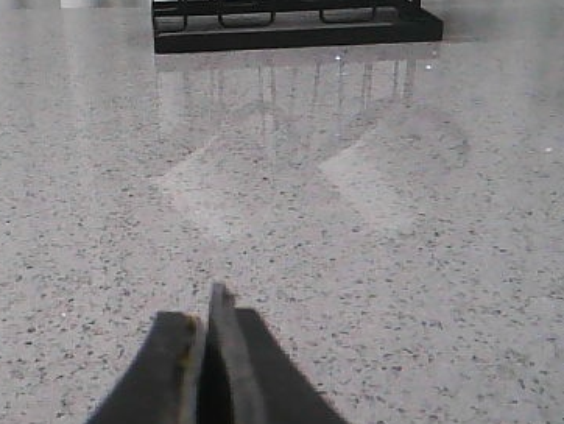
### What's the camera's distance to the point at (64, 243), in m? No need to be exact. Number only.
0.31

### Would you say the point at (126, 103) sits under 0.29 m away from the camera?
no

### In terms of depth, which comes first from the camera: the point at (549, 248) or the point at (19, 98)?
point at (549, 248)

